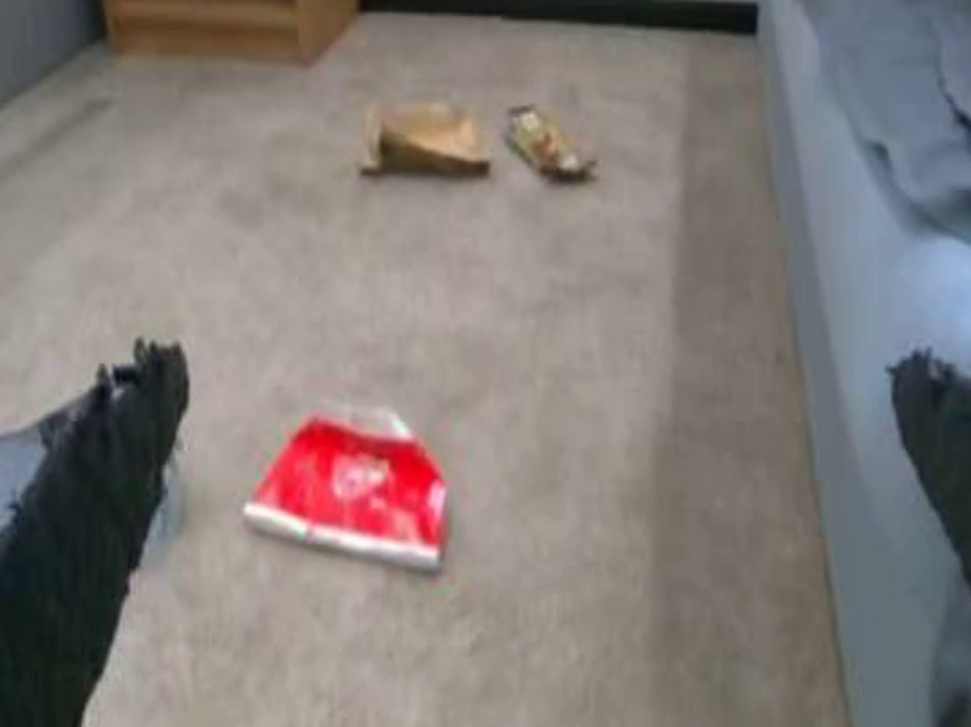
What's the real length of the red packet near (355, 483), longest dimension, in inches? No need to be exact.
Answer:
6
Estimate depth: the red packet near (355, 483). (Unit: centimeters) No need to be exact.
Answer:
74
